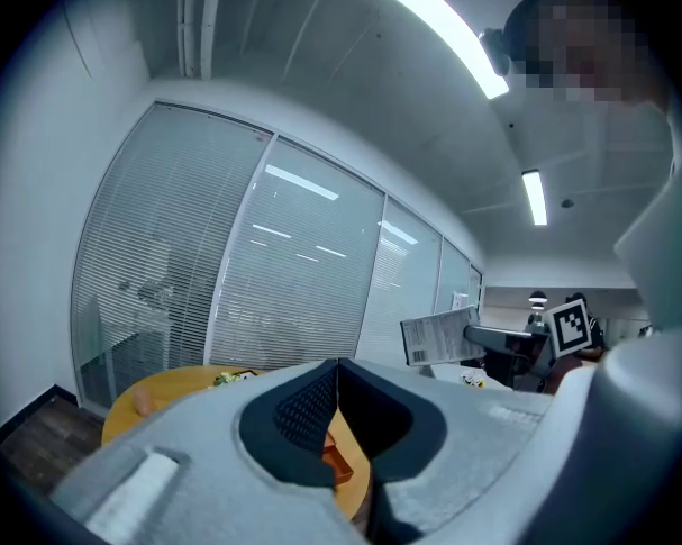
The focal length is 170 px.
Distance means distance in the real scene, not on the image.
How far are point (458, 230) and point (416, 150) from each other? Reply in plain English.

A straight line from point (458, 230) to point (416, 150) would be 1.44 m long.

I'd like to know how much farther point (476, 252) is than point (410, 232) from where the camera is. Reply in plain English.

Measured from the camera, point (476, 252) sits behind point (410, 232) by 1.11 m.

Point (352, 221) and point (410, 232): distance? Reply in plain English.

Point (352, 221) and point (410, 232) are 0.77 m apart.

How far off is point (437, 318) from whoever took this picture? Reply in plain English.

From the viewpoint of this photo, point (437, 318) is 0.25 m away.

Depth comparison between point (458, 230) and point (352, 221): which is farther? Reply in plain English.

As for point (458, 230) and point (352, 221), the farther away is point (458, 230).

